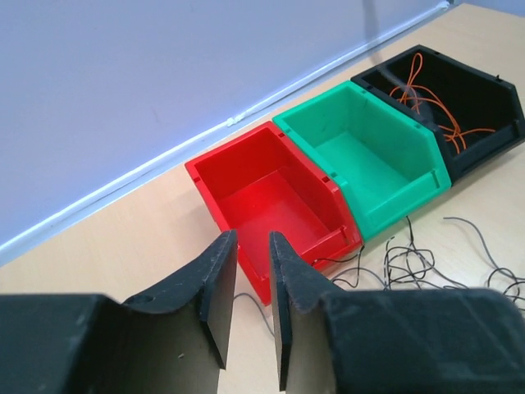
If I flick the green bin at column 383, row 159 sideways toward whichever left-or-right border of the image is closest, does it go right or left?
Answer:
right
If the green bin at column 383, row 159 gets towed away from the middle of the image, which side goes last, right or left?
Answer:
left
